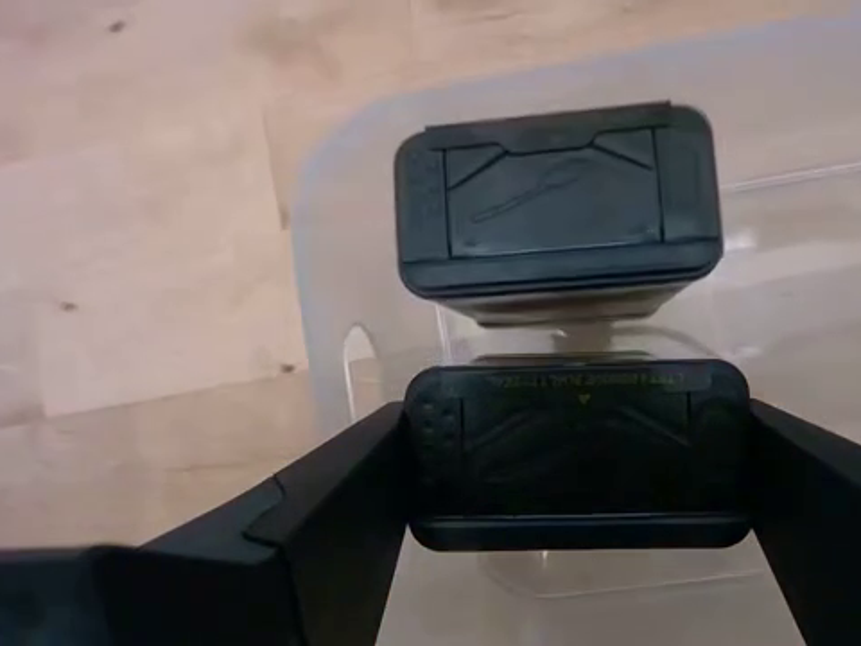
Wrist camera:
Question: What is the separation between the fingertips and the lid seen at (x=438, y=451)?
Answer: Close to 2.7 centimeters.

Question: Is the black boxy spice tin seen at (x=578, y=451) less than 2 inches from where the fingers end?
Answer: Yes

